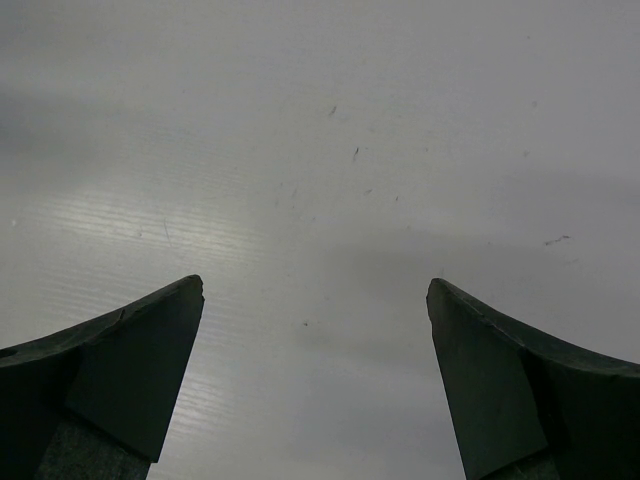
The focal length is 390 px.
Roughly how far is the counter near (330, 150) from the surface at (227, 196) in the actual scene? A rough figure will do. 8 centimeters
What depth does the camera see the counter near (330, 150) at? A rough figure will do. 28 centimeters
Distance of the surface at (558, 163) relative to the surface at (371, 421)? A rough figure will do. 22 centimeters
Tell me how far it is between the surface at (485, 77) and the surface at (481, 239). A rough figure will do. 12 centimeters
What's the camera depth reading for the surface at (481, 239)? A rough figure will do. 27 centimeters
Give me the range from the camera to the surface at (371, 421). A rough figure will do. 25 centimeters
